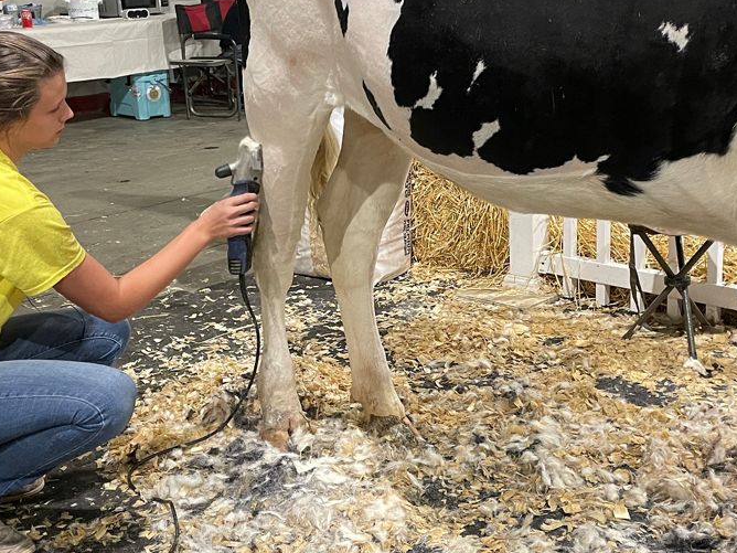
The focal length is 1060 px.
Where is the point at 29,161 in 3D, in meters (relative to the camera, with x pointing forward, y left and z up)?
(8.23, 2.60, 0.88)

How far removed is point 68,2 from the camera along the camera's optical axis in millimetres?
10095

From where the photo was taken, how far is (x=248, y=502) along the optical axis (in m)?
2.81

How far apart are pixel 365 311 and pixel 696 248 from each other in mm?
1666

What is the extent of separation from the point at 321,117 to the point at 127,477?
1.12 metres

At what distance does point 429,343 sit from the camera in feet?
12.7

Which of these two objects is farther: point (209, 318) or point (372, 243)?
point (209, 318)

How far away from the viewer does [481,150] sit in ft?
7.21

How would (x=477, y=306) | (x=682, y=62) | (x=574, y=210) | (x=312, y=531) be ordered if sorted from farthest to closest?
(x=477, y=306), (x=312, y=531), (x=574, y=210), (x=682, y=62)

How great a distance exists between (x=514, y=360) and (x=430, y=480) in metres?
0.91

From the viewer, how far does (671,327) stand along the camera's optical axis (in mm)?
3913

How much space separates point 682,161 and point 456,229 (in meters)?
2.97

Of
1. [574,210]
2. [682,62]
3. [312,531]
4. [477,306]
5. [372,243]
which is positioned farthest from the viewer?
[477,306]

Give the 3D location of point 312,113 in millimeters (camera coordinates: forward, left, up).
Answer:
(2820, 148, 436)

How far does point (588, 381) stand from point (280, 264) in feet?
3.64

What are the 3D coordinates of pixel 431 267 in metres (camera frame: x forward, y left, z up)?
(4.93, -0.30, 0.04)

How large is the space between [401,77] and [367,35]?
135 millimetres

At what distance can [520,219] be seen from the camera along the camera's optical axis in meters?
4.46

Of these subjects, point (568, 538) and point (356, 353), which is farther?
point (356, 353)

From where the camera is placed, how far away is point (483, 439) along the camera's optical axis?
10.1 feet

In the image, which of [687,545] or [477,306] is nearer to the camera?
[687,545]

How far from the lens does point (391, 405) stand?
3.20 m

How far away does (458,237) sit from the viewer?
4.86 meters
